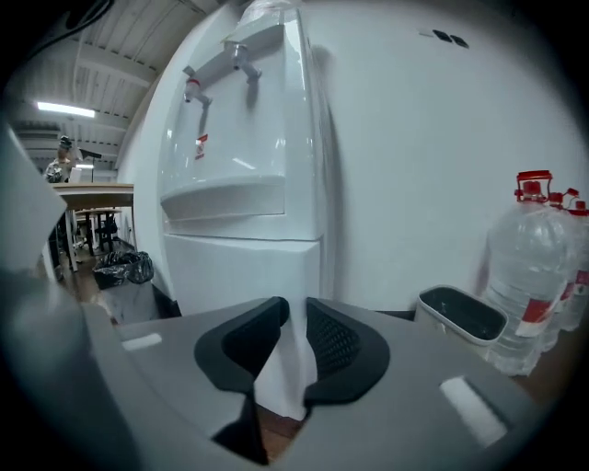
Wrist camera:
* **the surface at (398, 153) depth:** 32 cm
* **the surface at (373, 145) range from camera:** 34 cm
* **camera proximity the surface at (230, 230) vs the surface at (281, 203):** the surface at (281, 203)
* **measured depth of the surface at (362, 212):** 38 cm
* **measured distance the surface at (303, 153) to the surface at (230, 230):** 11 cm
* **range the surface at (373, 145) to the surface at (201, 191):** 44 cm
